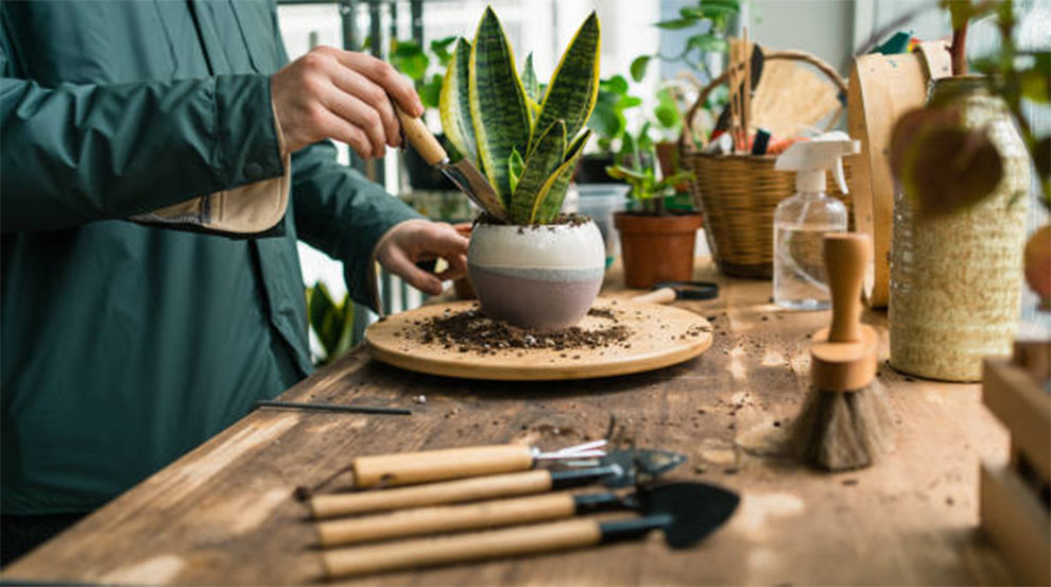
Q: I need the actual distance from the wicker basket seen at 745,191 to the textured beige vase seen at 962,260, not the on-screen one. Measure in cm. No need to be exact. Say it as you would aloud.
A: sixty-two centimetres
Q: Let me know the depth of the small garden trowel seen at 548,537. Measure in cm. No need to be exact. Say it as you would aloud.
A: ninety-one centimetres
Q: What depth would a depth sensor at the camera report for the wicker basket seen at 745,191? Measure in cm. No need to be exact. Say it as you would aloud.
A: one hundred seventy-nine centimetres
Q: Depth comparison between the round wooden tray seen at 537,365 and the scrub brush seen at 844,373: which is farther?
A: the round wooden tray
Q: Say the depth of the textured beige vase seen at 962,260. Measure in cm. No need to be exact. Say it as you would aloud.
A: one hundred eighteen centimetres
Q: Estimate how far from the lens the spot at pixel 166,415 is. Measure in cm. No need to be exact. Say it as you would aloud.
A: one hundred forty-seven centimetres
Q: The spot at pixel 512,206 — depth? Measure in cm. No need to be exact. Say it as you would aloud.
A: one hundred thirty-five centimetres
Q: Which is nearer to us in this shot, the spot at pixel 47,347 or the spot at pixel 306,201?
A: the spot at pixel 47,347
